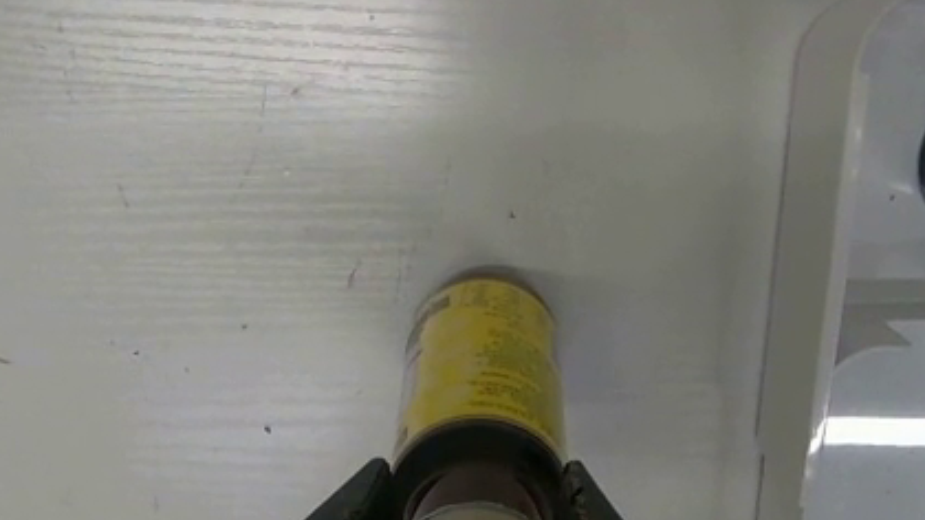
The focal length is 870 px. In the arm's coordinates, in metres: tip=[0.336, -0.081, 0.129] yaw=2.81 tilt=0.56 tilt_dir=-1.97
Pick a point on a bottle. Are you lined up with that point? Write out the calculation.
Bottle: pixel (483, 399)
Where the gripper would land: (475, 305)
Offset right in the picture ≈ 0.002 m
Offset up in the picture ≈ 0.008 m (measured parallel to the ground, though from here the point appears below the landing spot)
Picture right, in the arm's axes = (cos(yaw), sin(yaw)) = (cos(2.81), sin(2.81)) = (-0.946, 0.326)
Picture up, in the arm's axes = (-sin(yaw), cos(yaw)) = (-0.326, -0.946)
Move = offset right × picture right + offset up × picture up = 0.002 × (-0.946, 0.326) + 0.008 × (-0.326, -0.946) = (-0.005, -0.007) m
New position = tip + move = (0.336, -0.081) + (-0.005, -0.007) = (0.331, -0.088) m
Length of the move = √((-0.005)² + (-0.007)²) = 0.009 m
Lined up (within 0.02 m)? 0.009 < 0.02, so yes
